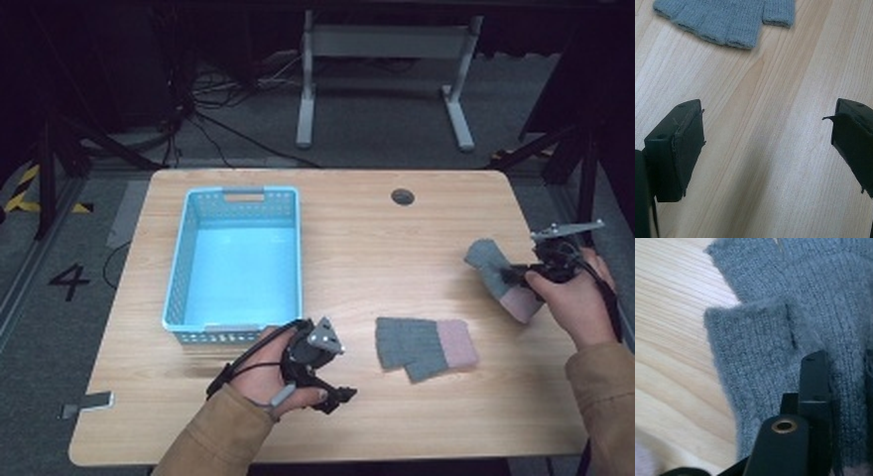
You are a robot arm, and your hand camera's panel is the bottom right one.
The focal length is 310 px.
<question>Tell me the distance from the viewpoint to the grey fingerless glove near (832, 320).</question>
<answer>10.4 cm.</answer>
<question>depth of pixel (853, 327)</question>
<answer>10.0 cm.</answer>
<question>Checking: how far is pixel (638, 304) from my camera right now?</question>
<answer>21.8 cm.</answer>
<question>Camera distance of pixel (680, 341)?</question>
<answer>20.1 cm.</answer>
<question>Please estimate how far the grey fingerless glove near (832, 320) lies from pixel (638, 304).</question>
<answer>15.3 cm.</answer>
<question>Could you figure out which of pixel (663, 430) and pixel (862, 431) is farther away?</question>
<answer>Pixel (663, 430).</answer>
